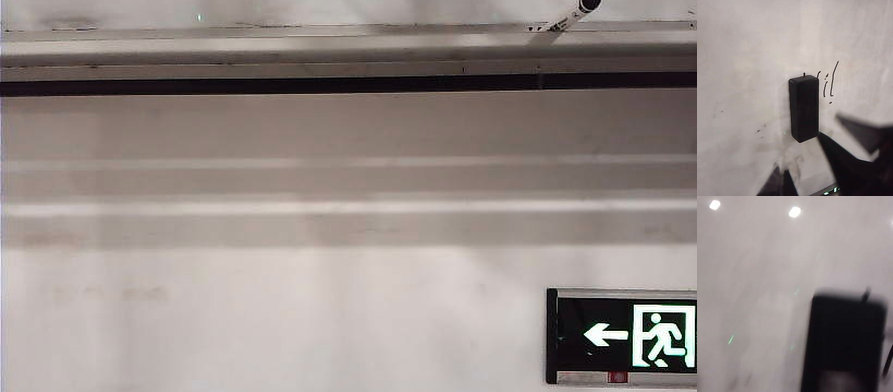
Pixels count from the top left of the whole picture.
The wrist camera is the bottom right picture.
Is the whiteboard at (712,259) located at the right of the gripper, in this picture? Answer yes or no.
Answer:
no
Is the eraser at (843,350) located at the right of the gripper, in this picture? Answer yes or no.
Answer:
yes
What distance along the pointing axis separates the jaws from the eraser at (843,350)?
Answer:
roughly 5.4 cm
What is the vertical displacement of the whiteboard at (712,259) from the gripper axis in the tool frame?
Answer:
up: 0.6 cm
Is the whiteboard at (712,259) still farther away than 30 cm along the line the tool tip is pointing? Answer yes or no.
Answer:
no
